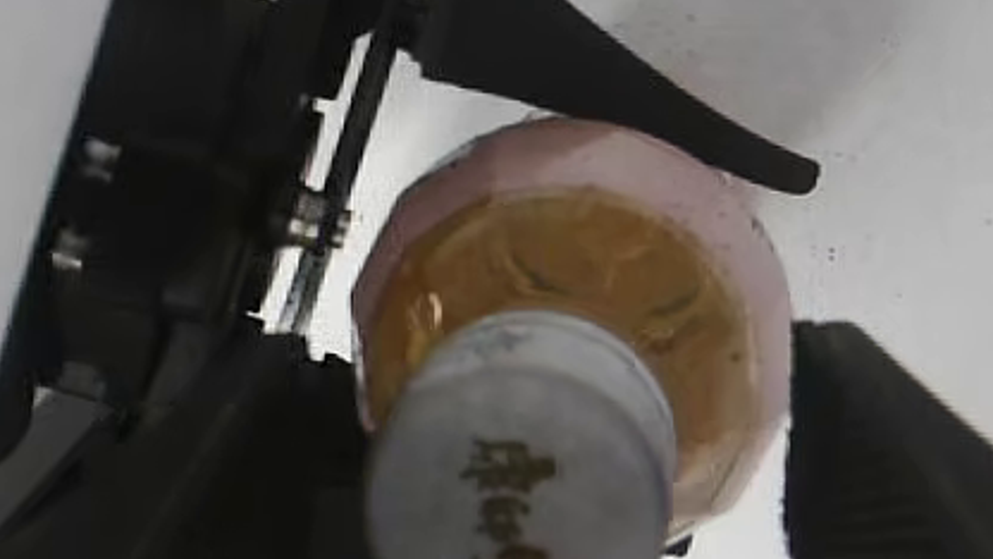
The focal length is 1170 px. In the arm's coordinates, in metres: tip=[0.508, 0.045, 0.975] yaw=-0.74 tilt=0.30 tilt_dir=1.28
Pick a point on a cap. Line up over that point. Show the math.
Cap: at (516, 514)
Spot straight below the gripper: (552, 416)
Offset right in the picture ≈ -0.003 m
Offset up in the picture ≈ -0.006 m
Picture right, in the arm's axes = (cos(yaw), sin(yaw)) = (cos(-0.74), sin(-0.74)) = (0.738, -0.674)
Picture up, in the arm's axes = (-sin(yaw), cos(yaw)) = (0.674, 0.738)
Move = offset right × picture right + offset up × picture up = -0.003 × (0.738, -0.674) + (-0.006) × (0.674, 0.738) = (-0.006, -0.002) m
Target = tip + move = (0.508, 0.045) + (-0.006, -0.002) = (0.502, 0.043) m
Distance to move = √((-0.006)² + (-0.002)²) = 0.006 m
Lined up already (within 0.02 m)? 0.006 < 0.02, so yes
